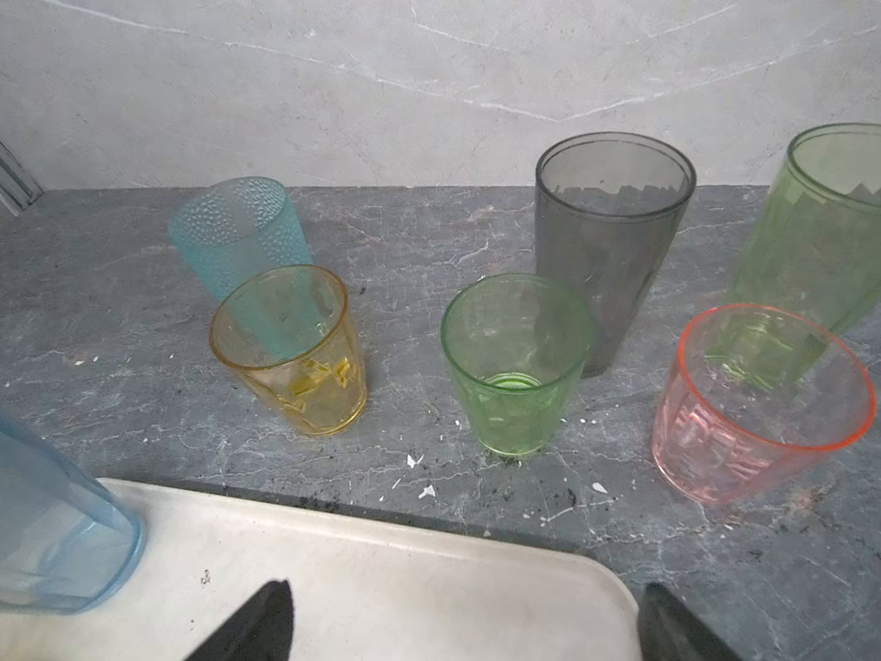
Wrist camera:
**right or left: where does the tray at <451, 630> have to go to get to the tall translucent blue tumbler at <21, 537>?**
left

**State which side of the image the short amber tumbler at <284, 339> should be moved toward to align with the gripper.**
right

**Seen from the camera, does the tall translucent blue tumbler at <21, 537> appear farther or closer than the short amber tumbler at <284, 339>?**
closer

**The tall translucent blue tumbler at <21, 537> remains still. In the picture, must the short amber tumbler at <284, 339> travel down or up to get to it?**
down

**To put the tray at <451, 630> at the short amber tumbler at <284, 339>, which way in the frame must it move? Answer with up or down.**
up

